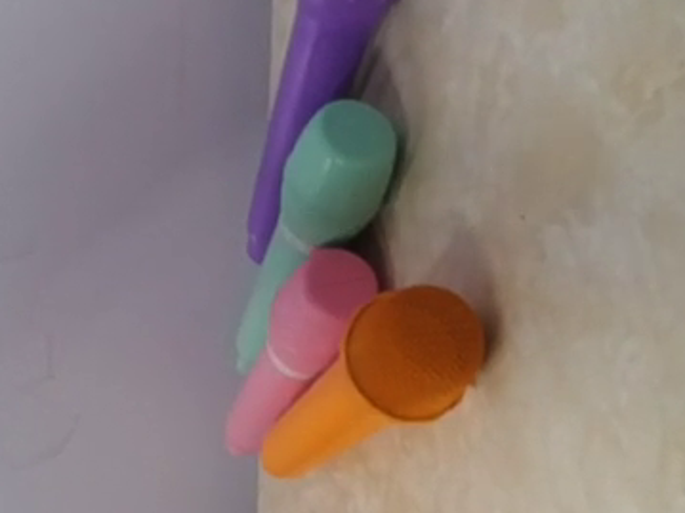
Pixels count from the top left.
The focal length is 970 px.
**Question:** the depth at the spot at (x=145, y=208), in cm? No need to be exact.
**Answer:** 63 centimeters

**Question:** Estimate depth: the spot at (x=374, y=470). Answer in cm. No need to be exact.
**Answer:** 45 centimeters

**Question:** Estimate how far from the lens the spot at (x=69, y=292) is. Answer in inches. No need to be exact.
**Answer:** 24 inches

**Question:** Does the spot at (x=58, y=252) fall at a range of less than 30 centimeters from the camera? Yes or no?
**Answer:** no

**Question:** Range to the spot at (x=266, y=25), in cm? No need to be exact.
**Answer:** 64 centimeters

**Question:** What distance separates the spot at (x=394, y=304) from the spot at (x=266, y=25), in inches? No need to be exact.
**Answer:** 14 inches

